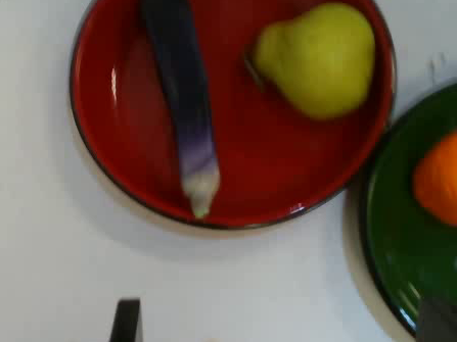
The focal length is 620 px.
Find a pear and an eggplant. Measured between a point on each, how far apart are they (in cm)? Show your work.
Pear: at (319, 58), depth ≈ 43.0 cm
Eggplant: at (181, 85), depth ≈ 46.8 cm
Gap across the image ≈ 9.5 cm
Depth gap = 46.8 - 43.0 = 3.8 cm
Total distance = √(gap across the image² + depth gap²) = √(9.5² + 3.8²) = 10.2 cm
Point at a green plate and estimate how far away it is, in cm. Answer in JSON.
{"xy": [407, 257], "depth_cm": 45.4}
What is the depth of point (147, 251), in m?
0.479
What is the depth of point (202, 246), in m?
0.477
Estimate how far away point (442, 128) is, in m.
0.459
